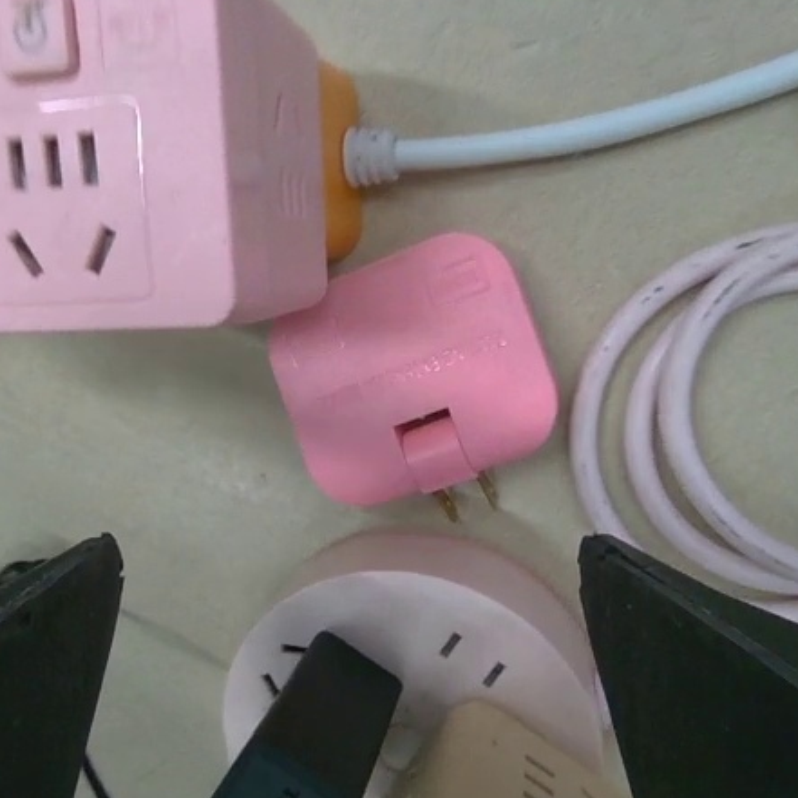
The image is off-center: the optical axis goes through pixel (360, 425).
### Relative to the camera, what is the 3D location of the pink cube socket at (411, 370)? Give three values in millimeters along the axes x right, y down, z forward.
(12, -13, 188)

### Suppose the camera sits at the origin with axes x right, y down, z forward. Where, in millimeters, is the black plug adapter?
(-14, 72, 154)

